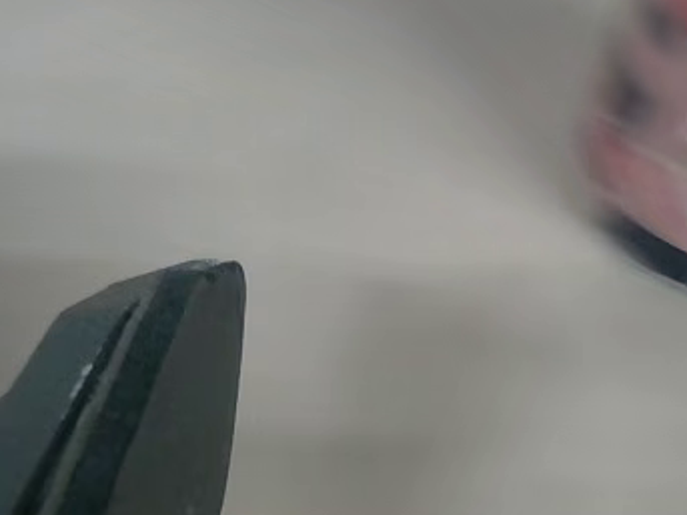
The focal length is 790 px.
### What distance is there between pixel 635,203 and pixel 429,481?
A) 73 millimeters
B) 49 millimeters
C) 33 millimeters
A

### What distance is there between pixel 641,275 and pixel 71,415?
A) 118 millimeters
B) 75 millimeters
A

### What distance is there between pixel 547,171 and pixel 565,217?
13 millimeters

